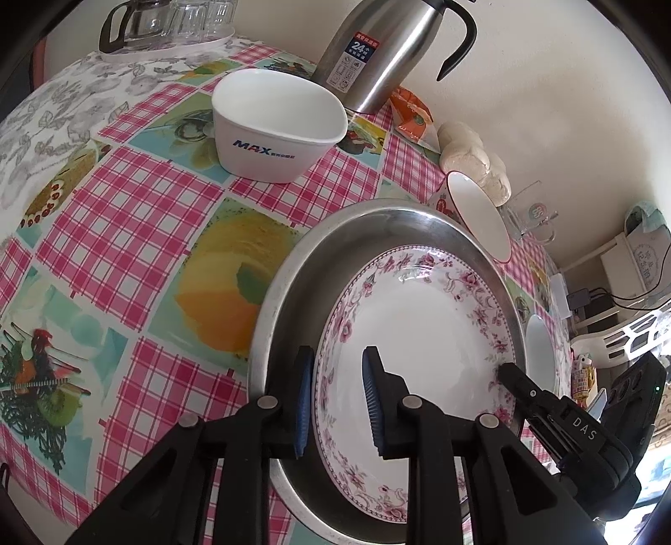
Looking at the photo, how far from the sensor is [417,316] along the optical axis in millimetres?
174

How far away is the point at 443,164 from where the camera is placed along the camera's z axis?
1.112ft

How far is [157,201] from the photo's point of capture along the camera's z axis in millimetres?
149

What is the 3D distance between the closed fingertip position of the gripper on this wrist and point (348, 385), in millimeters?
22

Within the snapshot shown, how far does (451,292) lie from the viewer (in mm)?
184

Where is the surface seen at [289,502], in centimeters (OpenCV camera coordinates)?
(-1.9, 9.0, 7.9)

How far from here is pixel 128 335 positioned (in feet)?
0.38

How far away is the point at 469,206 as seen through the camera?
0.894ft

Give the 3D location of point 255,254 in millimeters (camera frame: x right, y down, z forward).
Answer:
(-55, -23, 172)

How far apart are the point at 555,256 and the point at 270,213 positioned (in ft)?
2.75

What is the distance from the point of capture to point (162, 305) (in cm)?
13.1

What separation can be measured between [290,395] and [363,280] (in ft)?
0.26

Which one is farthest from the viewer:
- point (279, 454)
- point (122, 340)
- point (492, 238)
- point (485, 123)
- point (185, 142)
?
point (485, 123)

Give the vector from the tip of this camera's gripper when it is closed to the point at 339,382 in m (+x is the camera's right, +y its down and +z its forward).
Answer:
(0.003, 0.016, 0.002)

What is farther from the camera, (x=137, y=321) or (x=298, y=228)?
(x=298, y=228)

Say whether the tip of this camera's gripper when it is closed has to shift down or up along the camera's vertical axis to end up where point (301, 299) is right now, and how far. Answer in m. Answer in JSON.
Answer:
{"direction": "up", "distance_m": 0.030}

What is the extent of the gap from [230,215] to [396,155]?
0.24m

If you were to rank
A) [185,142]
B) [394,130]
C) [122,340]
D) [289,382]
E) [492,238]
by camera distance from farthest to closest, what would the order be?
[394,130] > [492,238] > [185,142] > [122,340] > [289,382]

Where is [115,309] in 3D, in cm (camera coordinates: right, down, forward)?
(-13.4, 1.3, 11.5)

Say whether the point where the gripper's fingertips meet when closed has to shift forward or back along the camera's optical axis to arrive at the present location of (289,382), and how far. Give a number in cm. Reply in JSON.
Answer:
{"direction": "back", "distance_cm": 4.0}

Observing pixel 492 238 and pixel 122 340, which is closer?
pixel 122 340

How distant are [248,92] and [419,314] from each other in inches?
9.37

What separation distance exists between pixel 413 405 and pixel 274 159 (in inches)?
6.76

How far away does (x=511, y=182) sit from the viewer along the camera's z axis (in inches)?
18.69

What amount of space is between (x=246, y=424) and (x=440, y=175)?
39.6 cm

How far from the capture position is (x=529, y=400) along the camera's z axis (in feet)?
0.45

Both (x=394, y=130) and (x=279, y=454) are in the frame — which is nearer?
(x=279, y=454)
